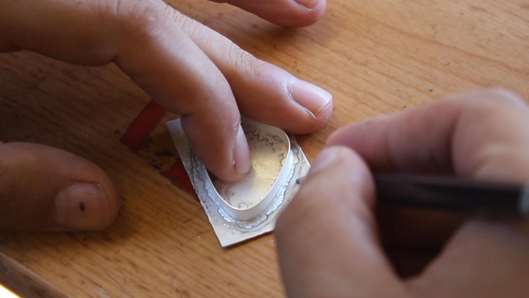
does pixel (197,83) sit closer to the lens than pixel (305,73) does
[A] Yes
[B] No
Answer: [A]
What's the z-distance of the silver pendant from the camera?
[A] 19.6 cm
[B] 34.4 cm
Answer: [A]
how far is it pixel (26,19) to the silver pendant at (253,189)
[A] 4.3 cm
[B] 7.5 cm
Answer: [B]
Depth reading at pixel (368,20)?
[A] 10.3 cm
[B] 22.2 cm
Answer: [B]
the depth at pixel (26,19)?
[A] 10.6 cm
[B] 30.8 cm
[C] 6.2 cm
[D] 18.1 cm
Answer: [D]
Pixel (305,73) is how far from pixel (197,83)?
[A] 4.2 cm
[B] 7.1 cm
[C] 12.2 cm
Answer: [A]
